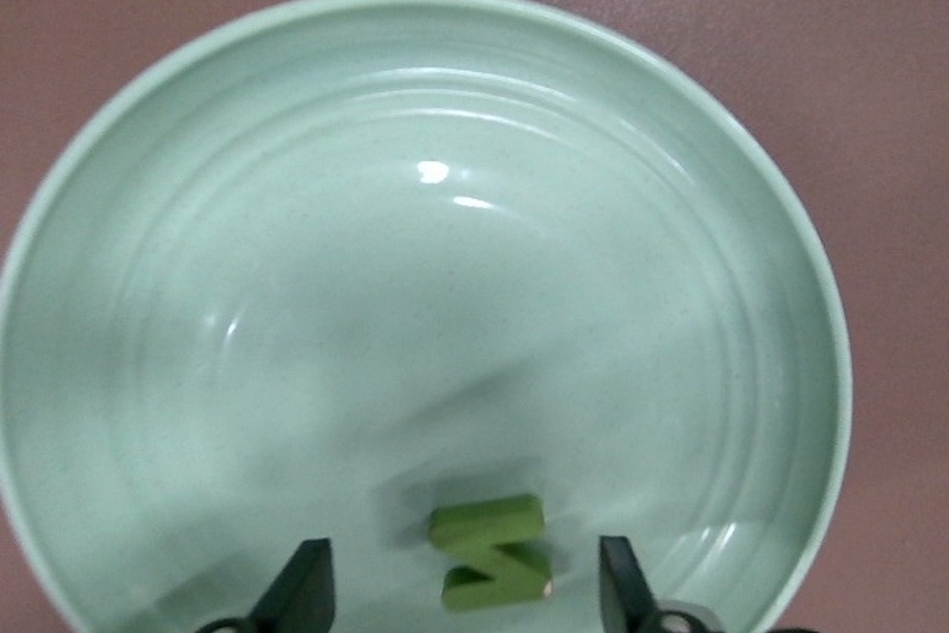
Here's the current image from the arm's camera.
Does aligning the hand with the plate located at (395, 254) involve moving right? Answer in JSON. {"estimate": false}
